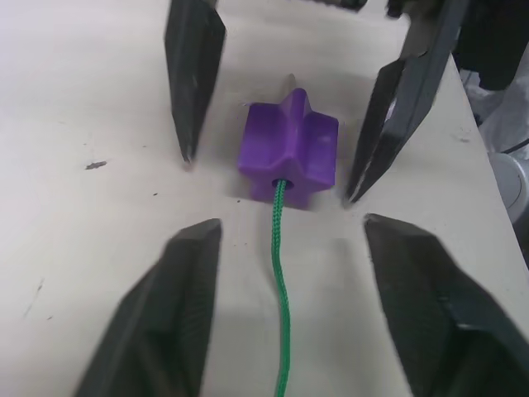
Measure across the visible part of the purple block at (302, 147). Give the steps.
Actual size ≈ 2.9 cm
Edges: (242, 143), (336, 150)
Apparent size = √((336 − 242)² + (150 − 143)²) = 94 px
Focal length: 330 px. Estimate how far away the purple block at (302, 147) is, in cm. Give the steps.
Depth = focal length × actual size / apparent size = 330 × 2.9 / 94 = 10.2 cm
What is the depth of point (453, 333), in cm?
6.0
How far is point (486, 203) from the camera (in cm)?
12.9
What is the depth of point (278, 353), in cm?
9.3
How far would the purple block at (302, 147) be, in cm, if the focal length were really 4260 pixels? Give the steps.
Depth = focal length × actual size / apparent size = 4260 × 2.9 / 94 = 131.4 cm
